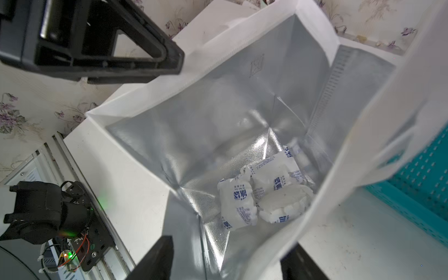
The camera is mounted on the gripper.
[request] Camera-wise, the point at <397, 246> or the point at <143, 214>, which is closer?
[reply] The point at <397, 246>
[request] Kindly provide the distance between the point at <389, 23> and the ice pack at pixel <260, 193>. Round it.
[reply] About 49 cm
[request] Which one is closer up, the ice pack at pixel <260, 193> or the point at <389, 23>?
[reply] The ice pack at pixel <260, 193>
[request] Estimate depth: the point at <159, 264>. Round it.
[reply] About 8 cm
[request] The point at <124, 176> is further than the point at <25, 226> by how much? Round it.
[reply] About 16 cm
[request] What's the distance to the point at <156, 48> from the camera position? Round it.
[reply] About 14 cm
